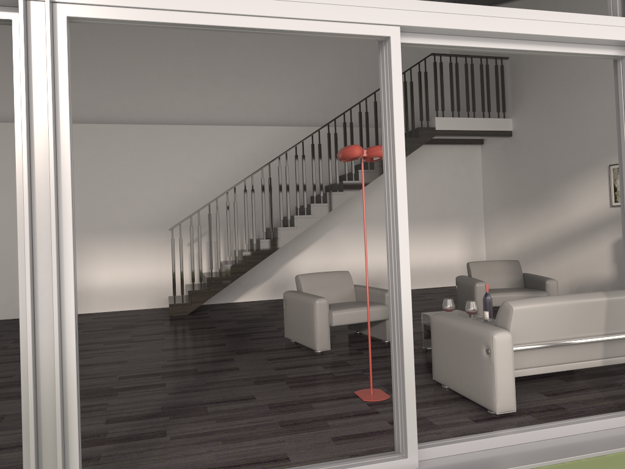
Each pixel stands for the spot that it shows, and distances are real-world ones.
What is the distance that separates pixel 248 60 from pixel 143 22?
27.0ft

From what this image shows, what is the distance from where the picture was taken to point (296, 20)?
2572 millimetres

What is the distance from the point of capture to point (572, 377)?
13.6ft

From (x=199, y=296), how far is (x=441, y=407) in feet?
16.7

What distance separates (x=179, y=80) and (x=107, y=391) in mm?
6968

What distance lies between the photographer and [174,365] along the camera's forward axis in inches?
196

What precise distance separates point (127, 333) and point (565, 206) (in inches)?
260

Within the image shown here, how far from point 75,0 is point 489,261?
5.72m

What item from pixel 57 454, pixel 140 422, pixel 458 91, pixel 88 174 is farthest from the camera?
pixel 458 91

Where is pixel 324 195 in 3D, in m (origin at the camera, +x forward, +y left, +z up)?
(8.73, -0.19, 0.30)

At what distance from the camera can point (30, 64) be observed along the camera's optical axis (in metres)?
2.25

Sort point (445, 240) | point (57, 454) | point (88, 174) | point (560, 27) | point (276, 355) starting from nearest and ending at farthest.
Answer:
point (57, 454), point (560, 27), point (276, 355), point (88, 174), point (445, 240)

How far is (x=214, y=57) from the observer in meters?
10.2

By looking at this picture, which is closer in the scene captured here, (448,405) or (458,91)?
(448,405)

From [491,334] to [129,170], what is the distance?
6917mm

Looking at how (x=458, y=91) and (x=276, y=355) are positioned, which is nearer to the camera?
(x=276, y=355)

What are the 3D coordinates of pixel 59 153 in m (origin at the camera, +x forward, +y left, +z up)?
(2.28, 1.06, 0.25)

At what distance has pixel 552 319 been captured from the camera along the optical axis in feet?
11.5

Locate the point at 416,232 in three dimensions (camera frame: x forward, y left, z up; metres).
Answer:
(10.08, -1.94, -0.35)

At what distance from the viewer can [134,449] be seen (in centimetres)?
309

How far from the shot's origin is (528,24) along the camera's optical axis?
2909 millimetres

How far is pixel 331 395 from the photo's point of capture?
12.9ft

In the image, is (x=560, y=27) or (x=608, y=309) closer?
(x=560, y=27)
